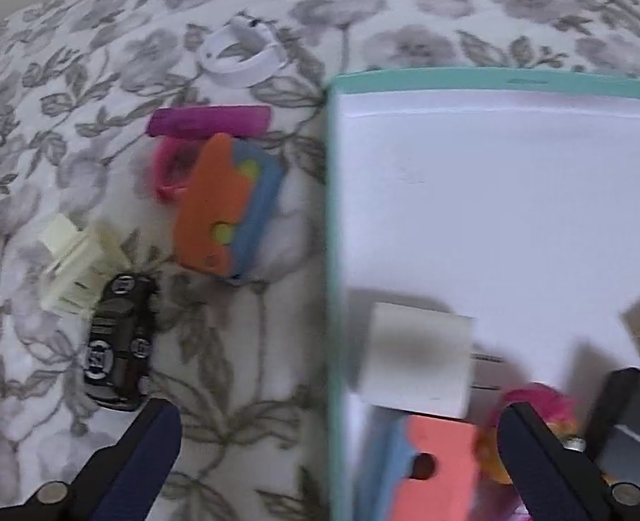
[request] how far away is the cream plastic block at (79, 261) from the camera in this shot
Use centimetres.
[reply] about 20.5 centimetres
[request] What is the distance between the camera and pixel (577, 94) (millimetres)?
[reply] about 214 millimetres
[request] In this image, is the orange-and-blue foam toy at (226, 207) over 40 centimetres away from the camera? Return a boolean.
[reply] false
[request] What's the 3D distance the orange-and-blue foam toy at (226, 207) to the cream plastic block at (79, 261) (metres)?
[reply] about 0.085 metres
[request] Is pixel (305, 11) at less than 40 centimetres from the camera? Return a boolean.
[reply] true
